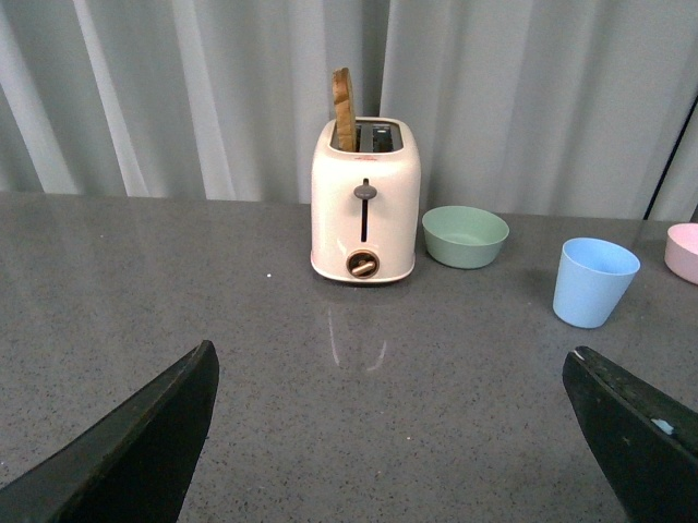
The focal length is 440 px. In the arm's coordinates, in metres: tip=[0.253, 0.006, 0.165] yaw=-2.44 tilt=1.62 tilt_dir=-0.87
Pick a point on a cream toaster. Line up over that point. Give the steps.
Cream toaster: pixel (362, 201)
Where the gripper would land: below the picture
Error right in the picture: about 0.009 m
Error up in the picture: about 0.377 m
Picture right, in the arm's axes = (cos(yaw), sin(yaw)) = (cos(-2.44), sin(-2.44)) = (-0.764, -0.645)
Picture up, in the arm's axes = (-sin(yaw), cos(yaw)) = (0.645, -0.764)
Move = error right * picture right + error up * picture up = 0.009 * (-0.764, -0.645) + 0.377 * (0.645, -0.764) = (0.236, -0.294) m
Target = tip + move = (0.253, 0.006) + (0.236, -0.294) = (0.489, -0.288) m
Length of the move = sqrt(0.236^2 + (-0.294)^2) = 0.377 m
Lined up to begin with (within 0.02 m)? 0.377 >= 0.02, so no
